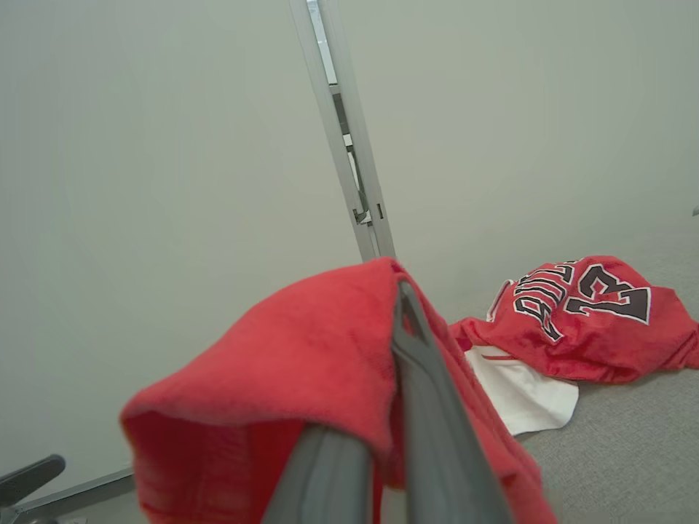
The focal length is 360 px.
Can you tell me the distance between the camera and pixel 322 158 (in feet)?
2.521

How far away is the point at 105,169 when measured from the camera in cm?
70.6

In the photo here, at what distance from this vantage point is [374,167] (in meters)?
0.787

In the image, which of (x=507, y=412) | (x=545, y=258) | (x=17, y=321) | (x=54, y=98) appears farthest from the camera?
(x=545, y=258)

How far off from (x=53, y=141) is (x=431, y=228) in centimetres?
77.3

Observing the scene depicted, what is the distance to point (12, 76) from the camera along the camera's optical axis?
2.091 feet

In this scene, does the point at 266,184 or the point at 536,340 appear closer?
the point at 536,340

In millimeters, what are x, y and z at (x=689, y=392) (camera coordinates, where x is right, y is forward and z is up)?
(288, 274, -111)

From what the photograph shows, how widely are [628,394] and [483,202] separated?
2.018ft

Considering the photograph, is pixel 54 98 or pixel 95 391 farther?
pixel 95 391

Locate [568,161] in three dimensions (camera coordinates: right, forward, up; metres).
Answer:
(0.549, 0.852, 0.251)

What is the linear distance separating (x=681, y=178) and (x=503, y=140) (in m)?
0.586

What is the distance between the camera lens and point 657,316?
0.305 meters

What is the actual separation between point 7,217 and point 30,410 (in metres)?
0.420

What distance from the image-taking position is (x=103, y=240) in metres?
0.738

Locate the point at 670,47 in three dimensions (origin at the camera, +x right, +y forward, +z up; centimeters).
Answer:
(81.6, 81.5, 54.8)

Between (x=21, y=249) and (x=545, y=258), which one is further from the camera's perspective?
(x=545, y=258)

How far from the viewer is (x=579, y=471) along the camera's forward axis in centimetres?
25.6

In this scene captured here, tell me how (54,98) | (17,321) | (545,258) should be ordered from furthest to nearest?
(545,258) → (17,321) → (54,98)

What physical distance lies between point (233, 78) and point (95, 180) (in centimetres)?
32.8

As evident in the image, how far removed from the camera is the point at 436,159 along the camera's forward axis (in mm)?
802

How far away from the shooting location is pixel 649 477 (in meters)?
0.232

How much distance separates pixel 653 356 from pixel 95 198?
0.895 meters
